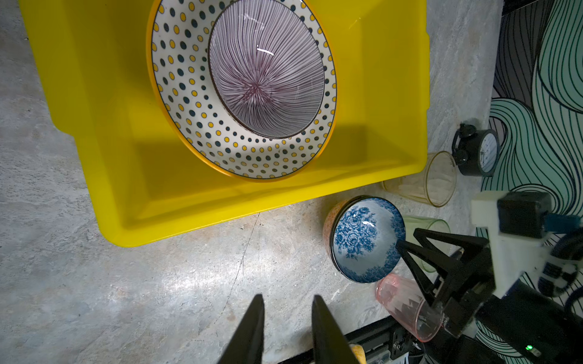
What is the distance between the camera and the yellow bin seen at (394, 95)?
0.299 m
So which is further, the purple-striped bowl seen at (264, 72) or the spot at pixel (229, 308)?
The spot at pixel (229, 308)
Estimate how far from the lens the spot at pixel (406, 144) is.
0.295 m
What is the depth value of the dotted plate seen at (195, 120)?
0.206 m
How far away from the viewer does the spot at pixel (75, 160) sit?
0.202 m
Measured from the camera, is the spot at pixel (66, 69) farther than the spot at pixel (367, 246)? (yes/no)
No
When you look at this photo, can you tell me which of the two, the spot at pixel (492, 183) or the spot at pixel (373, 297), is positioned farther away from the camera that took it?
The spot at pixel (492, 183)
